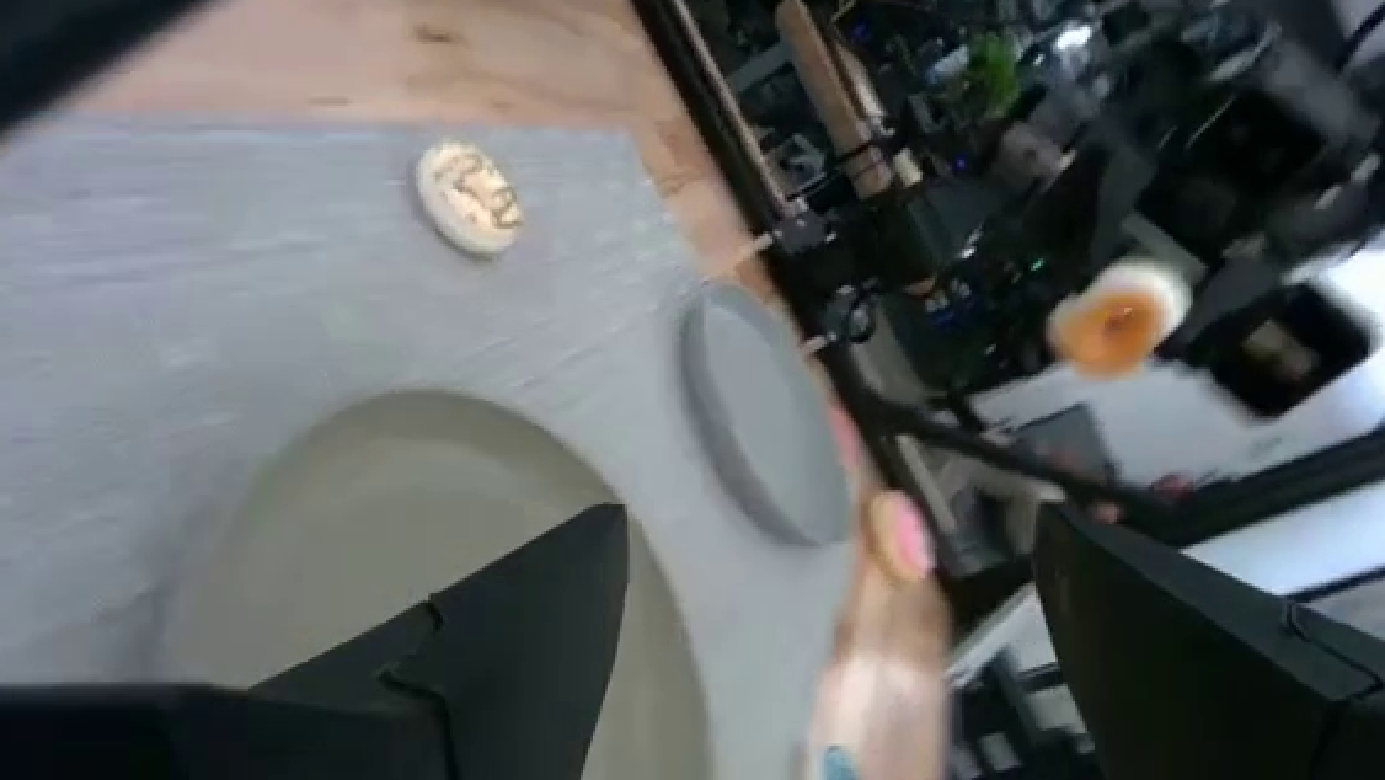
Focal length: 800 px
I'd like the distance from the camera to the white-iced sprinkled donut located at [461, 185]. 13.0 inches
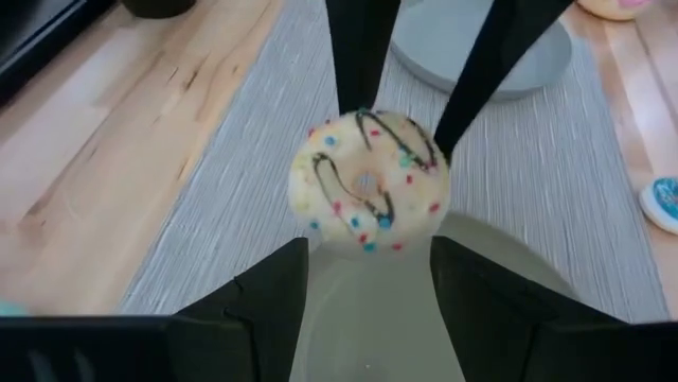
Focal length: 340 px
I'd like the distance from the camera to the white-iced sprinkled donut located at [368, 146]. 4.0 inches
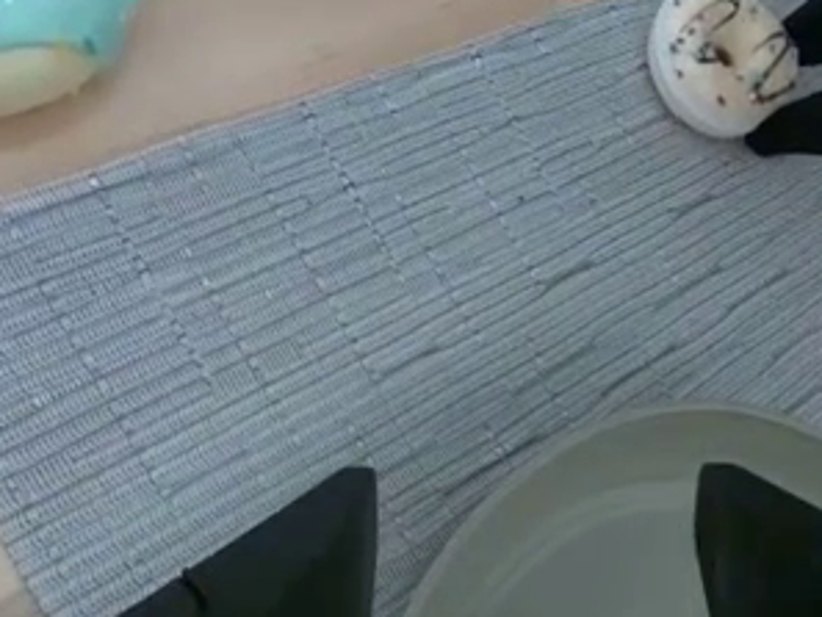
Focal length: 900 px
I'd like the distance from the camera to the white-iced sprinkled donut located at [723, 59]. 10.7 inches
